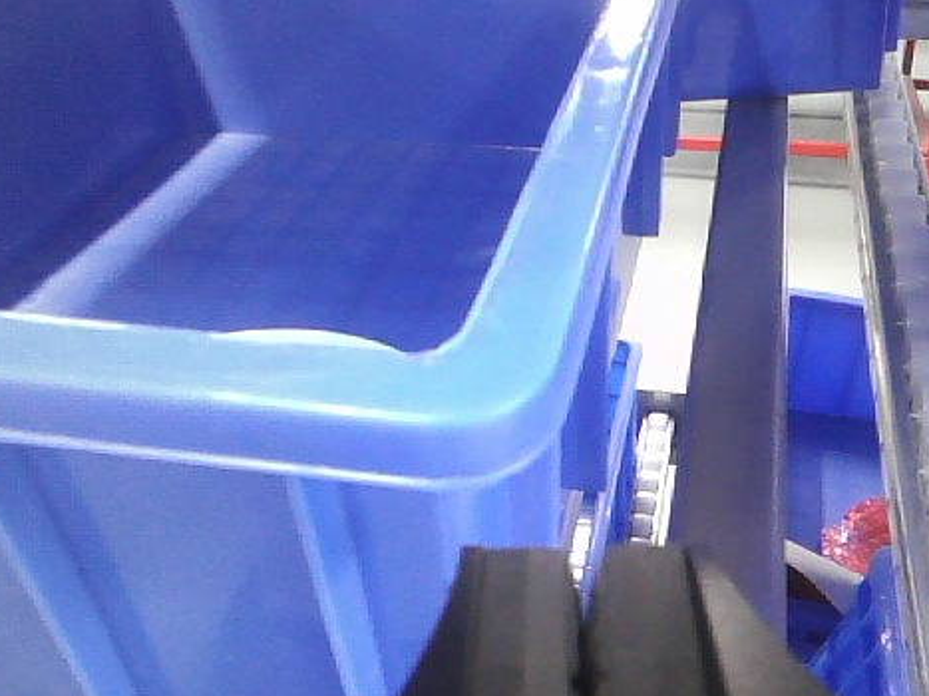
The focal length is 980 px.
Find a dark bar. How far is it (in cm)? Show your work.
Location: (748, 362)
Endpoints: (691, 368), (787, 368)
Size in pixels = 787 - 691 = 96 px
Physical size ≈ 3.7 cm
Distance = focal length · physical size / size in pixels = 980 · 3.7 / 96 = 37.8 cm
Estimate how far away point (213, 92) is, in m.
0.638
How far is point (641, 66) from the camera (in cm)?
26.3
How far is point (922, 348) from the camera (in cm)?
44.8
